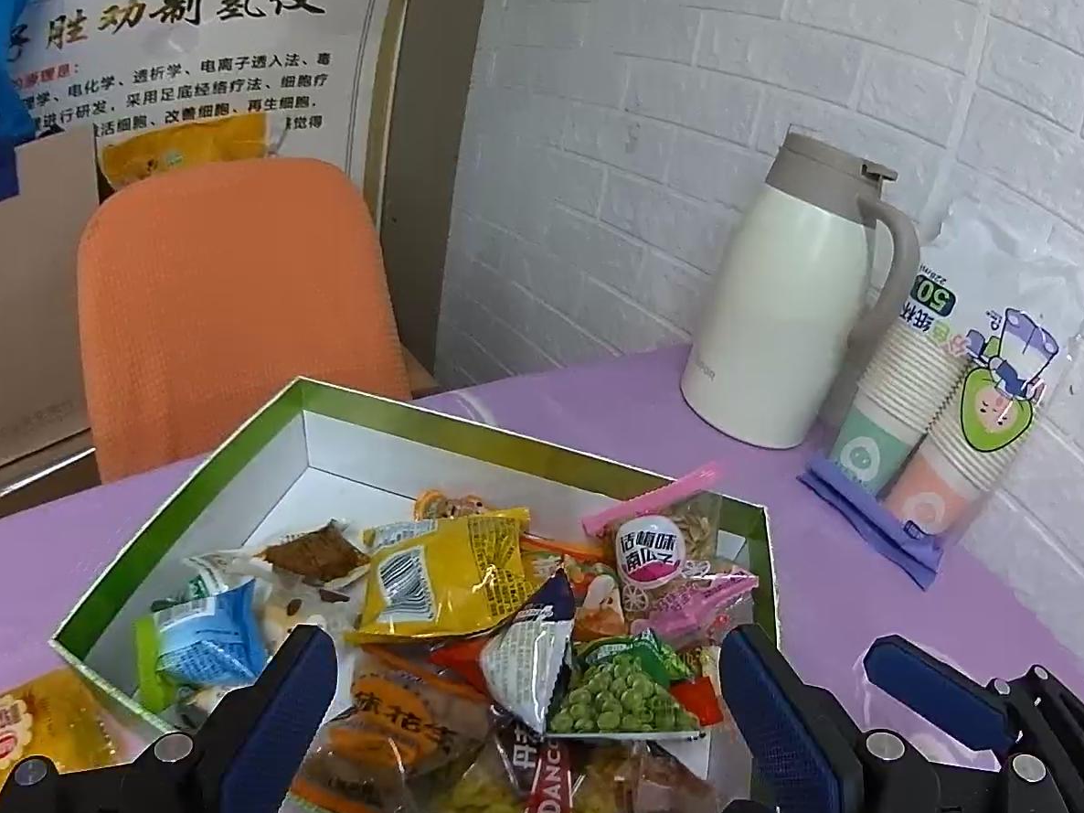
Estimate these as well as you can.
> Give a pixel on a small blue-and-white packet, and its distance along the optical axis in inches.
x=197, y=642, 6.8 inches
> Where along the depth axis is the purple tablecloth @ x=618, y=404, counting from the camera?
18.3 inches
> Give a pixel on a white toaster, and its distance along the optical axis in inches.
no white toaster visible
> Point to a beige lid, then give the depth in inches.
x=827, y=175, 12.6 inches
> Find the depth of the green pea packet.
7.6 inches
